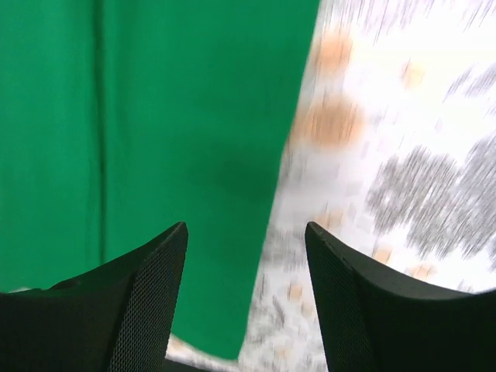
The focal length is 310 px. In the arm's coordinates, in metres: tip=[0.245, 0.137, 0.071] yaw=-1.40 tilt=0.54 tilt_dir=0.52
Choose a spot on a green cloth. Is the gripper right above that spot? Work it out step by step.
Green cloth: pixel (147, 110)
Spot straight below the gripper: (264, 187)
Offset right in the picture ≈ -0.075 m
Offset up in the picture ≈ 0.049 m
Picture right, in the arm's axes = (cos(yaw), sin(yaw)) = (cos(-1.40), sin(-1.40)) = (0.170, -0.985)
Picture up, in the arm's axes = (-sin(yaw), cos(yaw)) = (0.985, 0.170)
Move = offset right · picture right + offset up · picture up = -0.075 · (0.170, -0.985) + 0.049 · (0.985, 0.170) = (0.036, 0.082) m
Goal = tip + move = (0.245, 0.137) + (0.036, 0.082) = (0.281, 0.219) m
Length of the move = √(0.036² + 0.082²) = 0.090 m
Lined up (within 0.02 m)? 0.090 ≥ 0.02, so no
